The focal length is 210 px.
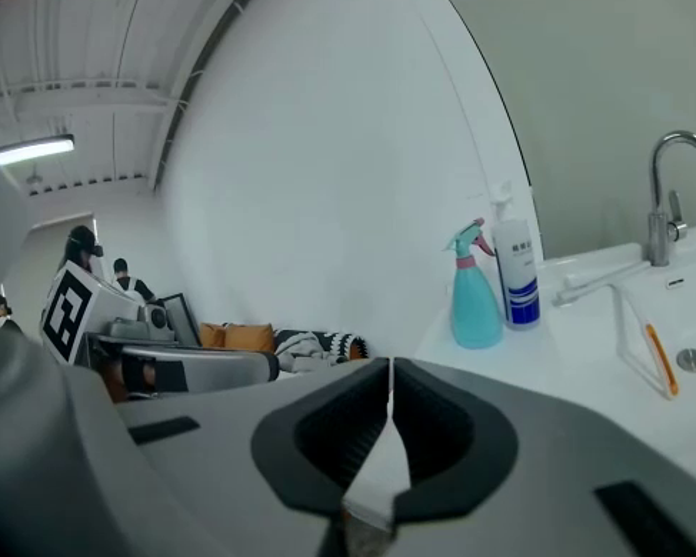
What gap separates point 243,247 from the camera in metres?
1.218

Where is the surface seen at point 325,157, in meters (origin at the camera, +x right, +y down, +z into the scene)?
(-0.090, -0.414, 0.682)

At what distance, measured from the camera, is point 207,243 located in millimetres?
1617

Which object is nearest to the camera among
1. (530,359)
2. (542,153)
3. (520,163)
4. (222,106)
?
(530,359)

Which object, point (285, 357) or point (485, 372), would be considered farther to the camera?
point (285, 357)

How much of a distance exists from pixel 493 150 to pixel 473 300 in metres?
0.373

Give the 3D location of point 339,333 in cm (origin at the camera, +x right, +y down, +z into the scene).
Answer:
(-3.8, 22.7, 89.7)

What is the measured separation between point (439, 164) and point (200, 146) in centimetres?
178.7

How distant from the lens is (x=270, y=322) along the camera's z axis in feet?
4.144

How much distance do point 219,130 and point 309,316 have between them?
4.192 feet

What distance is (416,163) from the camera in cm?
50.5

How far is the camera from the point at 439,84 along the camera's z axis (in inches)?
15.41

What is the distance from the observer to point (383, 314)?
0.735 m

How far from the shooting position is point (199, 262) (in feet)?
6.234

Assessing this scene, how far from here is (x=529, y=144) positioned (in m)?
0.409

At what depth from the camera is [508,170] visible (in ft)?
1.225

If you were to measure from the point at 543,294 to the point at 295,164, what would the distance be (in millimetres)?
902

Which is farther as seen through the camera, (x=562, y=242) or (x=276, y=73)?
(x=276, y=73)

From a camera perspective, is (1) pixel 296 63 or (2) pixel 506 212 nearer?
(2) pixel 506 212

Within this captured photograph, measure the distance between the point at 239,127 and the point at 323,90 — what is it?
0.643 meters

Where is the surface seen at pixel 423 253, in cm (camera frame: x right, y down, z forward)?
(21.2, -6.9, 57.6)

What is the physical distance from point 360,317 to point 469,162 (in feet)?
2.053

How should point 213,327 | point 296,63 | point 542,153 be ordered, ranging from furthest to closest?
point 213,327
point 296,63
point 542,153
